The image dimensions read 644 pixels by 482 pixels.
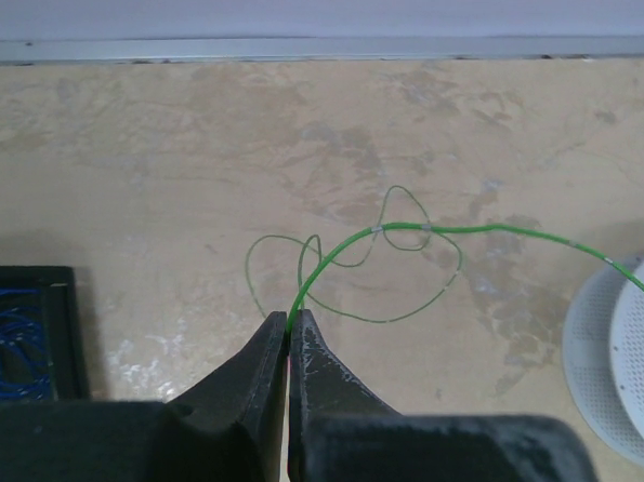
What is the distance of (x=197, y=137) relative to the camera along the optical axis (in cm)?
43.8

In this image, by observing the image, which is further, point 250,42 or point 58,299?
point 250,42

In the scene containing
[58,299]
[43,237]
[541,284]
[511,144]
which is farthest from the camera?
[511,144]

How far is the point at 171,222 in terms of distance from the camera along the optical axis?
0.42 metres

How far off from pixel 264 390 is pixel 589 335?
447mm

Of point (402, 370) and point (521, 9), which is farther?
point (521, 9)

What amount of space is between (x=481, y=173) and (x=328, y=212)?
160mm

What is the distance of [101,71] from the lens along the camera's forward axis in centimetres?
44.1

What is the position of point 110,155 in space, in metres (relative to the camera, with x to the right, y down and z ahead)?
(-0.195, -0.079, 0.424)

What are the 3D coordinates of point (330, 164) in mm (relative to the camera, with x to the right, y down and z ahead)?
(8, -73, 448)

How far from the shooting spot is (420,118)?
1.542 feet

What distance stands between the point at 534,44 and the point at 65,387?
1.841ft

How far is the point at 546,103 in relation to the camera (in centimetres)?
49.2

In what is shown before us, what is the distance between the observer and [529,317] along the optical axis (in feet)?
1.44

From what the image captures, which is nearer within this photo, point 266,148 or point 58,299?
point 58,299

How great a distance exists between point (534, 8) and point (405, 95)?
6.59 inches

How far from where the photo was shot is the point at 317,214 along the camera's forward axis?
0.44 meters

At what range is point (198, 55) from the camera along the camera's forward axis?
45.8 cm

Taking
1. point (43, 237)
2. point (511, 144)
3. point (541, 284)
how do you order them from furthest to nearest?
point (511, 144) > point (541, 284) > point (43, 237)

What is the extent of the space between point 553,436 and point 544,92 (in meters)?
0.54

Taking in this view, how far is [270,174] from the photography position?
439 millimetres

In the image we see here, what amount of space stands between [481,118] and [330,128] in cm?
15.7

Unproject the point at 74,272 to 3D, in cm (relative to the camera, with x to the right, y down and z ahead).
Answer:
(-20.1, 2.6, 37.3)
